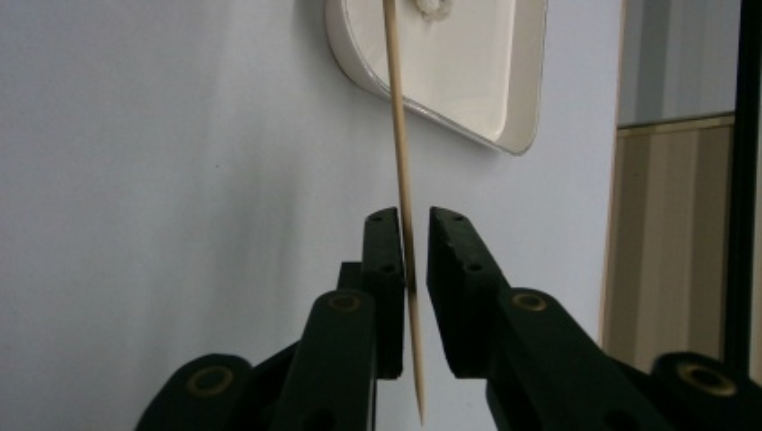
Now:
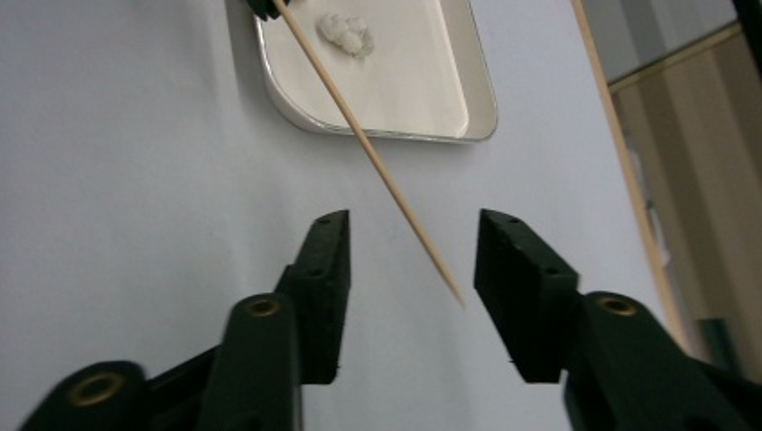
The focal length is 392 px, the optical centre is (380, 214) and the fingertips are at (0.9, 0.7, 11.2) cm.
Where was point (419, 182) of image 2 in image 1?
[440, 175]
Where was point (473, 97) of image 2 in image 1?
[516, 105]
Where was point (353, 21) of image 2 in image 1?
out of view
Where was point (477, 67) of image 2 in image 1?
[532, 76]
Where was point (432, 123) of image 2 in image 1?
[472, 117]
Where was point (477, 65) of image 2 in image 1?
[533, 74]
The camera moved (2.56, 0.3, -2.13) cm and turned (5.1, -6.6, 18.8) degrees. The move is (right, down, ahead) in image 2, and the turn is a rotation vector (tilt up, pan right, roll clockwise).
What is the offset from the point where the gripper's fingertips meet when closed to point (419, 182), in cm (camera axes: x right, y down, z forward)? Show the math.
Match in image 1: (440, 175)
Lens distortion: small
With the camera's turn undone = (440, 175) rotated by (-5.1, 6.6, -18.8) degrees = (475, 184)
Parallax in x = 475 - 419 = 56 px
Pixels from centre = 475 - 380 = 95 px
Depth = (focal length × move right - pixels from centre × move ahead) / parallax = (392 × 2.56 - 95 × (-2.13)) / 56 = (1003.52 - (-202.35)) / 56 = 1205.87 / 56 = 21.5 cm
Right of the camera = (x - centre x) × depth / focal length = (419 - 380) × 21.5 / 392 = 2.1 cm
Down from the camera = (y - centre y) × depth / focal length = (182 - 214) × 21.5 / 392 = -1.8 cm
From the fingertips = (right, down, depth) - fingertips = (2.1, -1.8, 21.5) - (0.9, 0.7, 11.2) = (1.2, -2.5, 10.3) cm
Is that point where the fingertips would close? no
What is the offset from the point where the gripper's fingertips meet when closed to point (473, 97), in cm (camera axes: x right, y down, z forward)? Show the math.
Match in image 1: (516, 105)
Lens distortion: small
With the camera's turn undone = (516, 105) rotated by (-5.1, 6.6, -18.8) degrees = (525, 92)
Parallax in x = 525 - 473 = 52 px
Pixels from centre = 525 - 380 = 145 px
Depth = (focal length × move right - pixels from centre × move ahead) / parallax = (392 × 2.56 - 145 × (-2.13)) / 52 = (1003.52 - (-308.85)) / 52 = 1312.37 / 52 = 25.2 cm
Right of the camera = (x - centre x) × depth / focal length = (473 - 380) × 25.2 / 392 = 6.0 cm
Down from the camera = (y - centre y) × depth / focal length = (97 - 214) × 25.2 / 392 = -7.5 cm
From the fingertips = (right, down, depth) - fingertips = (6.0, -7.5, 25.2) - (0.9, 0.7, 11.2) = (5.1, -8.2, 14.0) cm
Is that point where the fingertips would close? no
